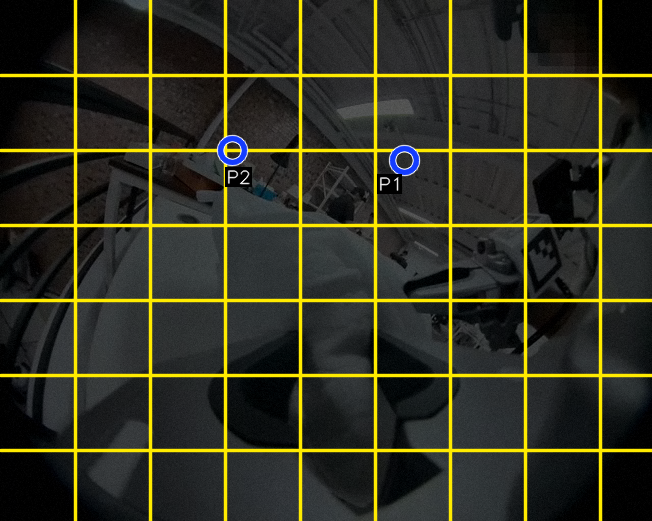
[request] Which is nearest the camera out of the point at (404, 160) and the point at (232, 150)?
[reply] Comparing the point at (404, 160) with the point at (232, 150), the nearer to the camera is the point at (232, 150).
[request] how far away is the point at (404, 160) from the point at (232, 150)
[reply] Straight-line distance, the point at (232, 150) to the point at (404, 160): 3.29 m.
